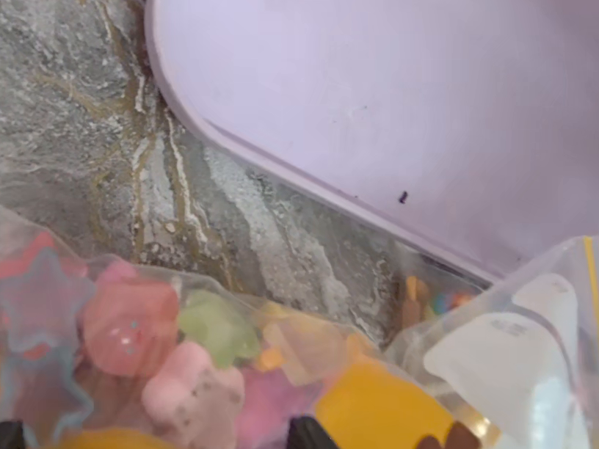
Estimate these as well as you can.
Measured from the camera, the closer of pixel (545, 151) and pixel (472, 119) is pixel (472, 119).
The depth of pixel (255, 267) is 15.9 cm.
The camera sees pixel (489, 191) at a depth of 24.1 cm.
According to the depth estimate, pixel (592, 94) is 30.6 cm from the camera.
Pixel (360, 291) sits 19.1 cm from the camera.
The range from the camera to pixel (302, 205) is 17.3 cm.
